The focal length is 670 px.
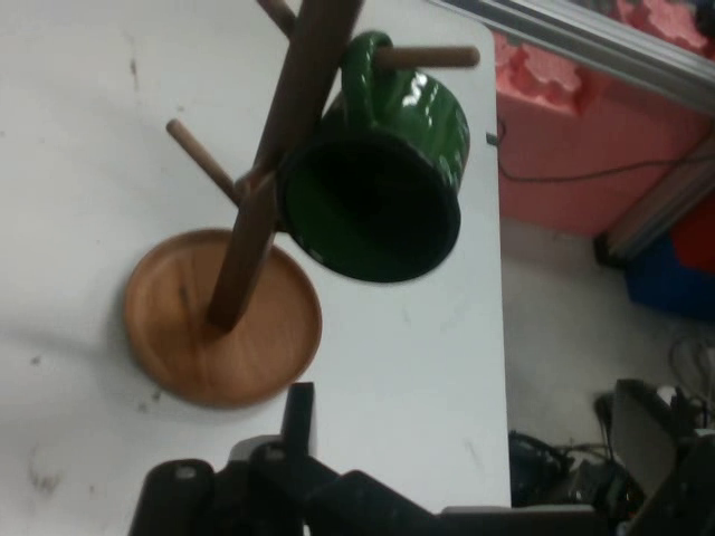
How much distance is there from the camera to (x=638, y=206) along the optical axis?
4.767ft

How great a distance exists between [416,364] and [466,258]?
0.440 feet

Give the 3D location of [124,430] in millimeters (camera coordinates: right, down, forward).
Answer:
(-158, 111, 461)

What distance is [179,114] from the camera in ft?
2.050

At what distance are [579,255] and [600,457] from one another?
0.471m

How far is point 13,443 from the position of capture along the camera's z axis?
437 millimetres

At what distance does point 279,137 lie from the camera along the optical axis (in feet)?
1.105

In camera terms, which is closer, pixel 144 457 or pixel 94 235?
pixel 144 457

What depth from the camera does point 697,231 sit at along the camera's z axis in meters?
1.382

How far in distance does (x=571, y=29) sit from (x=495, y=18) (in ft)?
0.403

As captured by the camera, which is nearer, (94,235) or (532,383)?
(94,235)

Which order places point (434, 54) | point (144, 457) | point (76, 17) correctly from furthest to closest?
point (76, 17)
point (144, 457)
point (434, 54)

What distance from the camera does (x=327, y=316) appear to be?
565 mm

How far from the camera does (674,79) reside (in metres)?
1.135

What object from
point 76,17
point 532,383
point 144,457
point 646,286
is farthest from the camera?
point 646,286

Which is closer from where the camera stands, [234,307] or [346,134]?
[346,134]

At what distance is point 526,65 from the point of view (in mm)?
1243

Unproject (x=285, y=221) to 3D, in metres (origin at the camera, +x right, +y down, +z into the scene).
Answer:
(-0.037, -0.023, 0.342)

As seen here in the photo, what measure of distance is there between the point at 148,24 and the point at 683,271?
1186mm

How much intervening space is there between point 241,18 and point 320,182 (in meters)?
0.438

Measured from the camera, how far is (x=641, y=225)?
144.6cm

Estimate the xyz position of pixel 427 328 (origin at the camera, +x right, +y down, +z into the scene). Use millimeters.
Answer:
(61, 54, 590)

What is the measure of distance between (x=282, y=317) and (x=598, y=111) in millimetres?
940
